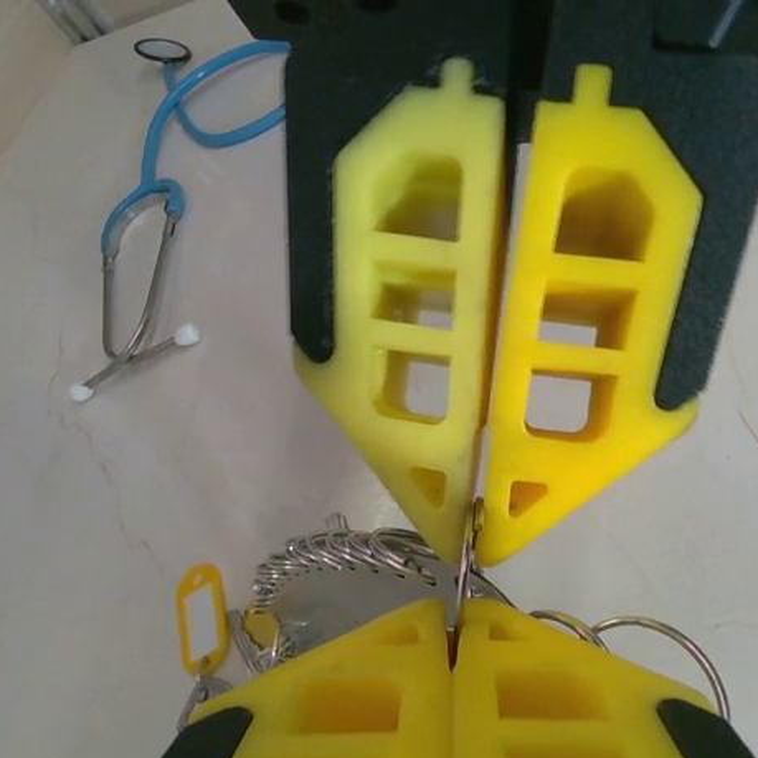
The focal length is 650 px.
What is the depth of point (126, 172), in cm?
50.5
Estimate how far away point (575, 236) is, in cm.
8.5
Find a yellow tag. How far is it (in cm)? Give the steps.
Location: (200, 593)
Endpoints: (196, 566), (208, 673)
Size in pixels = √((208 - 196)² + (673 - 566)²) = 108 px
Physical size ≈ 4.7 cm
Depth = focal length × physical size / size in pixels = 650 × 4.7 / 108 = 28.3 cm
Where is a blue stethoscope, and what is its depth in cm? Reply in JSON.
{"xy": [170, 53], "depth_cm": 56.7}
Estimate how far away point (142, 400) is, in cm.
35.8
